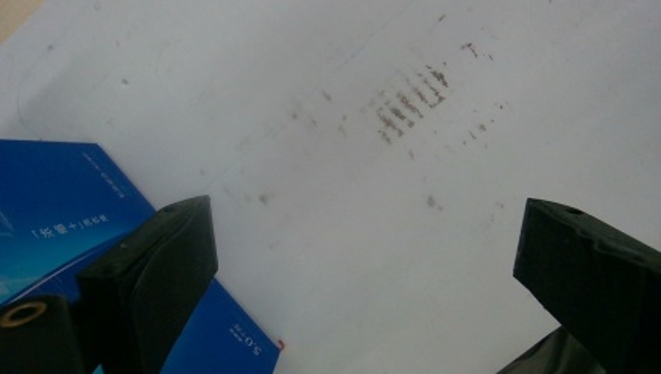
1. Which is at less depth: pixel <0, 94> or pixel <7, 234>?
Pixel <7, 234>.
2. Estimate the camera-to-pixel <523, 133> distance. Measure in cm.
~28.4 cm.
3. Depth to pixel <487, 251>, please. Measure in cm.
~29.5 cm.
